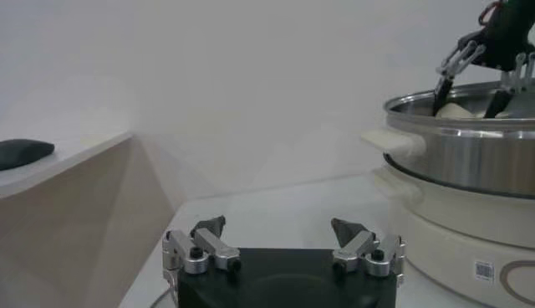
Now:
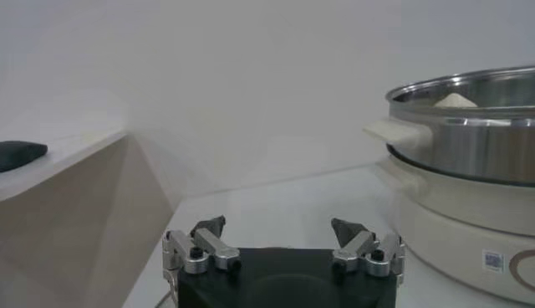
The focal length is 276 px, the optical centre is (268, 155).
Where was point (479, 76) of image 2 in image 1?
[476, 89]
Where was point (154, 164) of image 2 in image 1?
[156, 166]
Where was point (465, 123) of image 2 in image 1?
[458, 134]
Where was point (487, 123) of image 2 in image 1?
[480, 134]
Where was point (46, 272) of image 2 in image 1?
[46, 270]
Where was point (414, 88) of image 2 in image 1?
[412, 98]
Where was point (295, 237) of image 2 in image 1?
[292, 242]
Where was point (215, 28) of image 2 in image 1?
[220, 35]
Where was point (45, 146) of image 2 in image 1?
[52, 145]
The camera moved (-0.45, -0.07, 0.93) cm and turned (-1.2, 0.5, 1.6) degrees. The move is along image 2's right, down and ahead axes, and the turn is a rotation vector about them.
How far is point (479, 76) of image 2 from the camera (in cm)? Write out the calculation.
Match in image 1: (476, 89)
Lens distortion: small
Corrected for the turn = (476, 89) rotated by (1.2, -0.5, -1.6) degrees = (471, 78)
Disparity in x = 471 − 479 = -8 px, too small to triangulate
Depth by eye ≈ 43.6 cm
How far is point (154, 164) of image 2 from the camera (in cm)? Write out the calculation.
Match in image 1: (156, 166)
Lens distortion: small
Corrected for the turn = (156, 166) rotated by (1.2, -0.5, -1.6) degrees = (154, 163)
Disparity in y = 163 − 164 = -1 px, too small to triangulate
Depth by eye ≈ 67.7 cm
